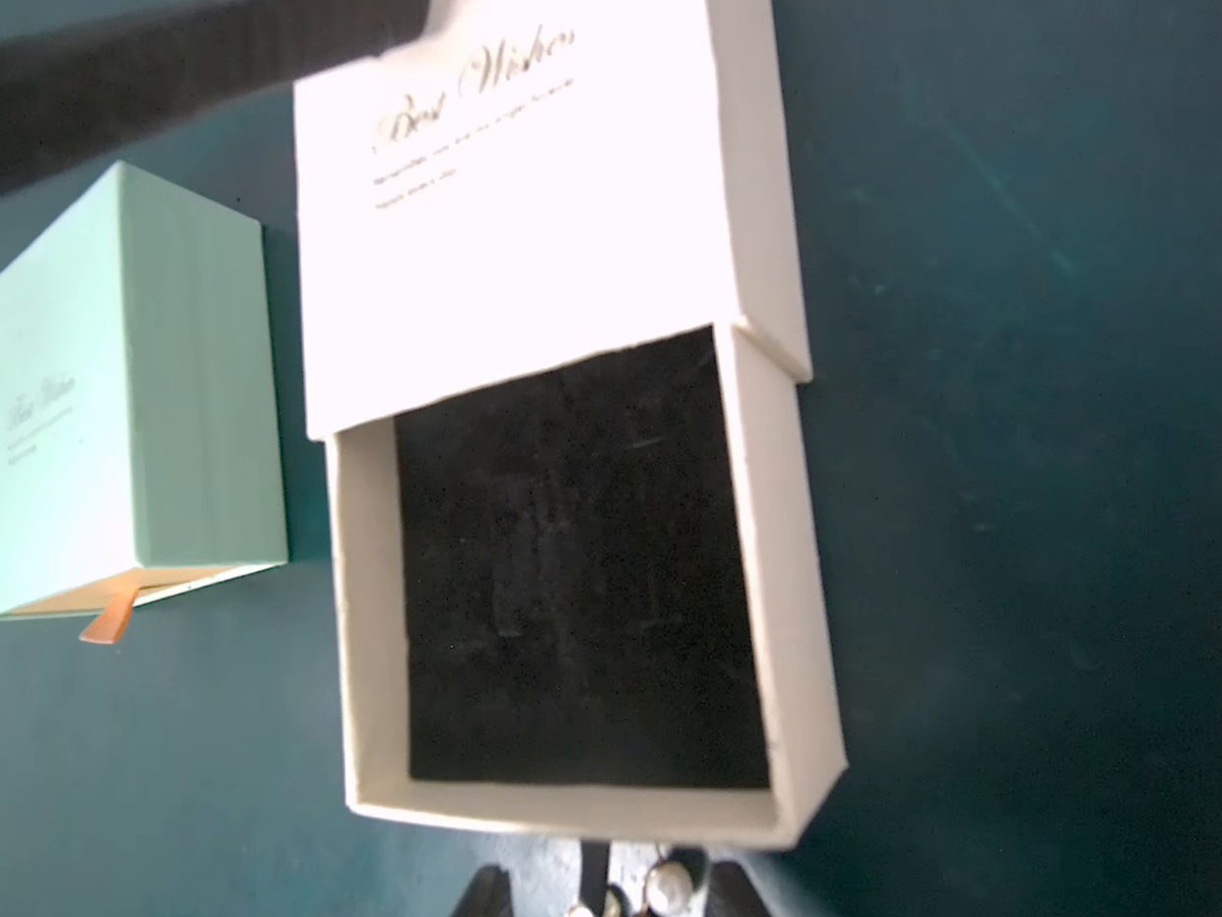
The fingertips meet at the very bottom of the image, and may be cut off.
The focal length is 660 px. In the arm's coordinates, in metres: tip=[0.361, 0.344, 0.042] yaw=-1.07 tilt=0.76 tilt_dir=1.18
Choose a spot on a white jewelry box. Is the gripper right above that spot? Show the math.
White jewelry box: pixel (558, 352)
Where the gripper would land: (664, 854)
Offset right in the image ≈ 0.001 m
Offset up in the image ≈ 0.073 m
Image right, in the arm's axes = (cos(yaw), sin(yaw)) = (cos(-1.07), sin(-1.07)) = (0.480, -0.877)
Image up, in the arm's axes = (-sin(yaw), cos(yaw)) = (0.877, 0.480)
Move = offset right × image right + offset up × image up = 0.001 × (0.480, -0.877) + 0.073 × (0.877, 0.480) = (0.065, 0.034) m
Target = tip + move = (0.361, 0.344) + (0.065, 0.034) = (0.426, 0.378) m
Length of the move = √(0.065² + 0.034²) = 0.073 m
Lined up (within 0.02 m)? 0.073 ≥ 0.02, so no
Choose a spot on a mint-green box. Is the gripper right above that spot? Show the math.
Mint-green box: pixel (125, 417)
Where the gripper would land: (664, 854)
Offset right in the image ≈ -0.119 m
Offset up in the image ≈ 0.081 m
Image right, in the arm's axes = (cos(yaw), sin(yaw)) = (cos(-1.07), sin(-1.07)) = (0.480, -0.877)
Image up, in the arm's axes = (-sin(yaw), cos(yaw)) = (0.877, 0.480)
Move = offset right × image right + offset up × image up = -0.119 × (0.480, -0.877) + 0.081 × (0.877, 0.480) = (0.014, 0.143) m
Target = tip + move = (0.361, 0.344) + (0.014, 0.143) = (0.375, 0.487) m
Length of the move = √(0.014² + 0.143²) = 0.144 m
Lined up (within 0.02 m)? 0.144 ≥ 0.02, so no
